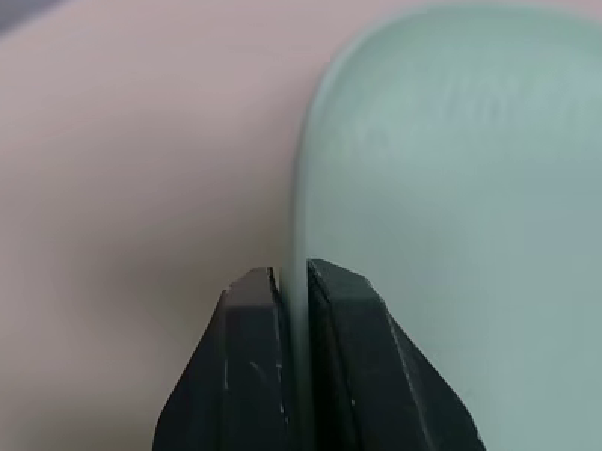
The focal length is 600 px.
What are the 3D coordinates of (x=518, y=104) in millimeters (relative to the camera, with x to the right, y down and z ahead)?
(57, -32, 163)

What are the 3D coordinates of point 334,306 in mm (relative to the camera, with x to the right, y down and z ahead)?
(4, 11, 77)

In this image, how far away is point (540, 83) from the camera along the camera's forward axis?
0.168 m

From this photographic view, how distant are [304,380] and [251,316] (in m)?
0.012

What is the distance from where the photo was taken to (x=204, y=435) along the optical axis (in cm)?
6.3

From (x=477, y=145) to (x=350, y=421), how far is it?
0.348 feet

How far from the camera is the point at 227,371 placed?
0.225ft

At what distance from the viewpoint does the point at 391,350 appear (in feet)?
0.236

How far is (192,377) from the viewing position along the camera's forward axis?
0.230 ft

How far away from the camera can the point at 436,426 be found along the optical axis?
65mm

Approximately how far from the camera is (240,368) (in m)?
0.069

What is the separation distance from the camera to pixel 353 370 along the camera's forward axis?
0.224ft

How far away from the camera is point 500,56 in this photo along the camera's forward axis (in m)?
0.162

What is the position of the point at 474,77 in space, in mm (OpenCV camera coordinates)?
(44, -38, 158)
